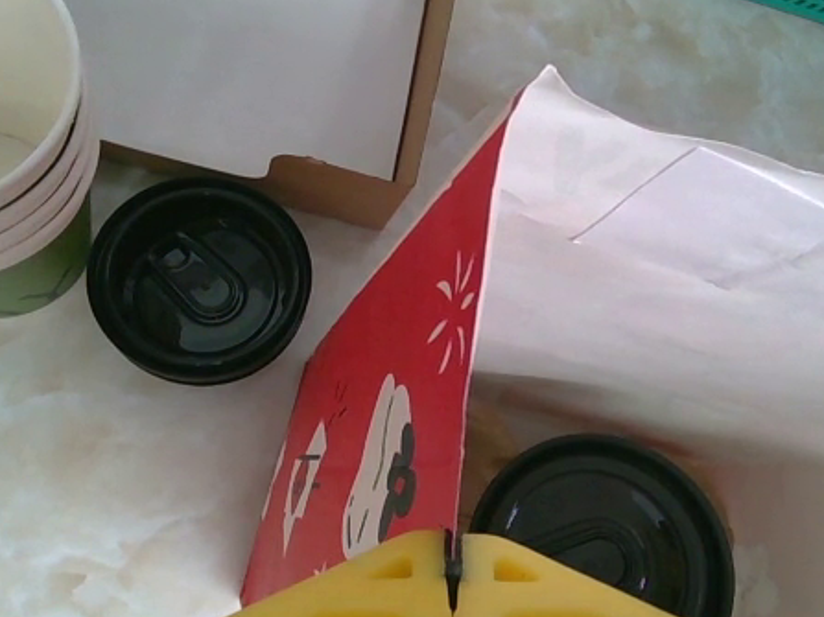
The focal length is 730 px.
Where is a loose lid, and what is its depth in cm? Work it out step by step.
Position in the image: (200, 280)
Opposite edges: (87, 281), (310, 281)
Size in pixels = 310 - 87 = 223 px
True size ≈ 8.9 cm
Depth = focal length × true size / size in pixels = 730 × 8.9 / 223 = 29.1 cm
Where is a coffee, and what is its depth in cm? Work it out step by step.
Position in the image: (609, 525)
Opposite edges: (508, 468), (732, 561)
Size in pixels = √((732 - 508)² + (561 - 468)²) = 243 px
True size ≈ 7.8 cm
Depth = focal length × true size / size in pixels = 730 × 7.8 / 243 = 23.4 cm
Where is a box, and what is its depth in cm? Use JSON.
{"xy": [242, 26], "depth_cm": 36.1}
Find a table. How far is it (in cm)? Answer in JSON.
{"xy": [39, 505], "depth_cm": 29.3}
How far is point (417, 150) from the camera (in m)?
0.334
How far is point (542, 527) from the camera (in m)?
0.241
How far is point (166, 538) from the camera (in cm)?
30.6
